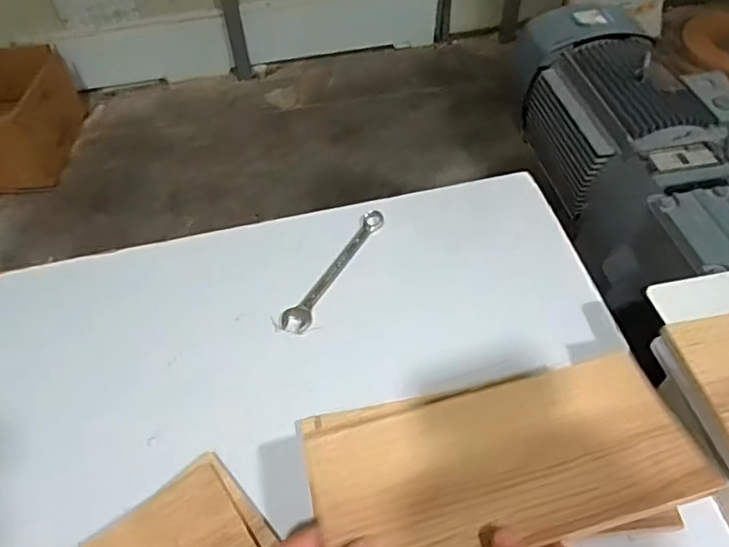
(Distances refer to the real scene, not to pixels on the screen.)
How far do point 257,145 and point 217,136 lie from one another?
157mm

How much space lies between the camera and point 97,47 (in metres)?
2.346

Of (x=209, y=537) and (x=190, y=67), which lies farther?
(x=190, y=67)

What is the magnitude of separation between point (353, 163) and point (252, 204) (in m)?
0.442

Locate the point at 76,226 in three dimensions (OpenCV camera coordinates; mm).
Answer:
(-1036, -168, 2020)

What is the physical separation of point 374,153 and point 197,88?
2.679 feet

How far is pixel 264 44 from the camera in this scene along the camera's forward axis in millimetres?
2541

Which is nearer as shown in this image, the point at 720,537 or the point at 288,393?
the point at 720,537

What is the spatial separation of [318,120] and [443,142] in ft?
1.732

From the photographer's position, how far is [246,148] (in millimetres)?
2212

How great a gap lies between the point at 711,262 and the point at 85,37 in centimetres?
245.7

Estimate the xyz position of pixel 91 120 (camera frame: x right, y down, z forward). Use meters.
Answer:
(-1.125, -0.628, 2.314)

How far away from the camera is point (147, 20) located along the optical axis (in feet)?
7.548

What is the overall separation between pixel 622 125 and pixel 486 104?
1.554 m

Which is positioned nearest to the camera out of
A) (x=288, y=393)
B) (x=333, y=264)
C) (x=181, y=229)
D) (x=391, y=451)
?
(x=391, y=451)

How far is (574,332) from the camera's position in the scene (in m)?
0.657

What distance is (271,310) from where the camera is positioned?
676 millimetres

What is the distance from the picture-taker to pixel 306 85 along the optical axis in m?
2.524

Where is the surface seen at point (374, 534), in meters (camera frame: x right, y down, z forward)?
(0.007, 0.196, 0.434)

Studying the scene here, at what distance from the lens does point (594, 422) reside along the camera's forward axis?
49.7 cm

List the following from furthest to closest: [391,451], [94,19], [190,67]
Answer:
[190,67] > [94,19] > [391,451]

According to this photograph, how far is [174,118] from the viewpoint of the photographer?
87.94 inches

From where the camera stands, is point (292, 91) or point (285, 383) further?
point (292, 91)
